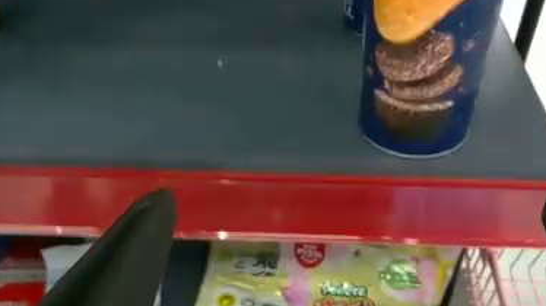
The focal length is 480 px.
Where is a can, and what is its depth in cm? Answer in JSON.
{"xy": [434, 0], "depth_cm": 20.1}
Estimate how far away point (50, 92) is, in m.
0.318
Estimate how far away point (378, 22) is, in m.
0.222
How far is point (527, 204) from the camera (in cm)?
26.1
